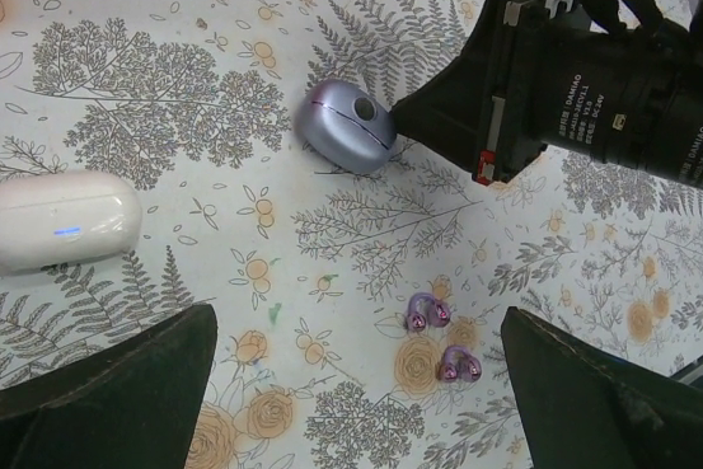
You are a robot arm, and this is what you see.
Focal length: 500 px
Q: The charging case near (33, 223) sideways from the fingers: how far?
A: Left by 5.6 inches.
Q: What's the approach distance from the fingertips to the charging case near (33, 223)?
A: About 2.6 inches.
